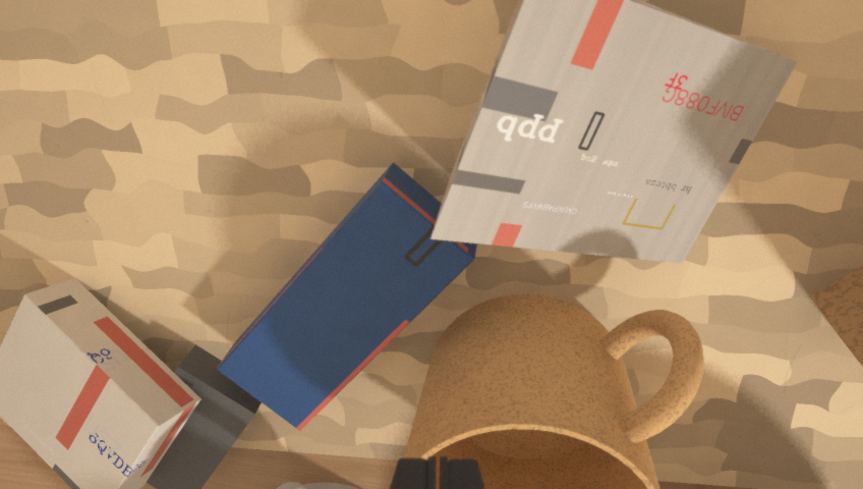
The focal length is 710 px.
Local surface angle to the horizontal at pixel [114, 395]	17 deg
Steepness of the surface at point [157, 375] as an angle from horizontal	90 deg
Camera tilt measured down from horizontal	65 deg
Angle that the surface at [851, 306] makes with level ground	90 deg
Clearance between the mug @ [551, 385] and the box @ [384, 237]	1.9 cm
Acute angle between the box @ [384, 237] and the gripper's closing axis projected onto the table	50 deg
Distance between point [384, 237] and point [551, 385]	8.5 cm
